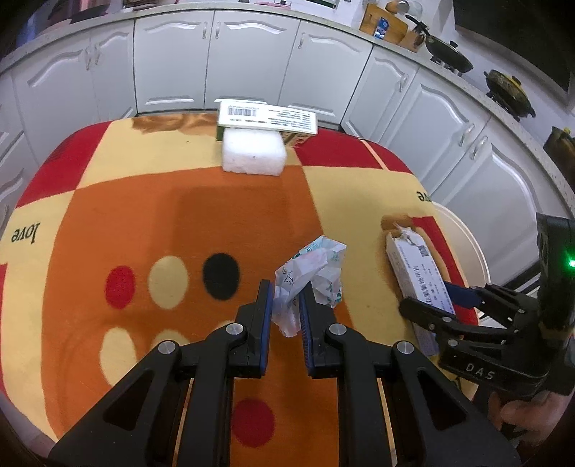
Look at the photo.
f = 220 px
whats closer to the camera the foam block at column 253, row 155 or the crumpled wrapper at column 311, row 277 the crumpled wrapper
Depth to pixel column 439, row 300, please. 0.151 metres
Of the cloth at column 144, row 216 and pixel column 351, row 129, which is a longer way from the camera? pixel column 351, row 129
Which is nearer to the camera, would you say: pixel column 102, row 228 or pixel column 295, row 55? pixel column 102, row 228
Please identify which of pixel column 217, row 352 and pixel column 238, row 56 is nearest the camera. pixel column 217, row 352
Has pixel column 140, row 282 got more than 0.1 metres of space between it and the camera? yes
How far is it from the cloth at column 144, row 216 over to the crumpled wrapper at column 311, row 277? 0.144 metres
